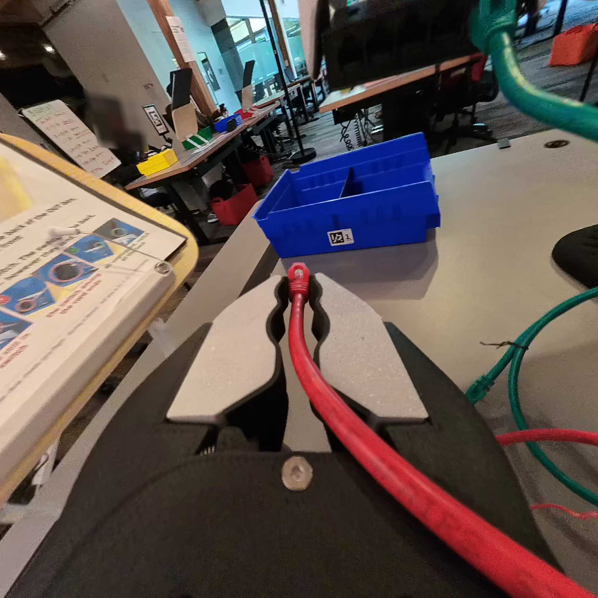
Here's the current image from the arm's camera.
(1) Report the depth value at the spot at (x=521, y=240). No need to be exact. Reply in plain English.
Solution: I'd estimate 0.3 meters.
(2) Give me the depth of the grey worktop at (x=485, y=258). No need to be exact. Reply in plain English.
Solution: Maybe 0.3 meters.
(3) Which sits further from the lens, the spot at (x=2, y=25) or the spot at (x=48, y=372)? Reply in plain English.
Solution: The farther one is the spot at (x=2, y=25).
(4) Which is closer: the spot at (x=400, y=290), the spot at (x=470, y=135)? Reply in plain English.
Solution: the spot at (x=400, y=290)
(5) From the camera's point of view, is the spot at (x=161, y=18) or the spot at (x=82, y=1) farther away? Reply in plain English.
Solution: Probably the spot at (x=82, y=1).
